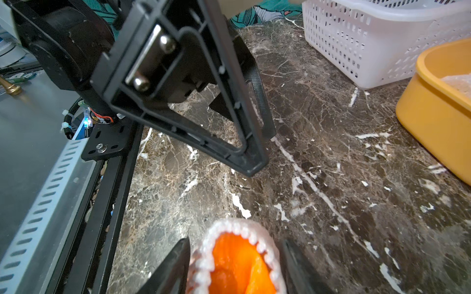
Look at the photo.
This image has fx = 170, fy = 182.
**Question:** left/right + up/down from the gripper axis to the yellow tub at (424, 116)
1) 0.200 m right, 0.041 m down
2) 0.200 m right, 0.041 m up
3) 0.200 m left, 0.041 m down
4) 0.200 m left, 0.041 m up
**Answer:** 2

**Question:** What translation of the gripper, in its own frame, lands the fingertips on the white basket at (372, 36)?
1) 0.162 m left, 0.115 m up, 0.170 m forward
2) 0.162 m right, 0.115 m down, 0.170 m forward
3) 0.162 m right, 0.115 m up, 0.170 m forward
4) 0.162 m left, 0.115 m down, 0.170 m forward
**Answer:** 3

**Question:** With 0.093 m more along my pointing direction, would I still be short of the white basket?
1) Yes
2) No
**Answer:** 1

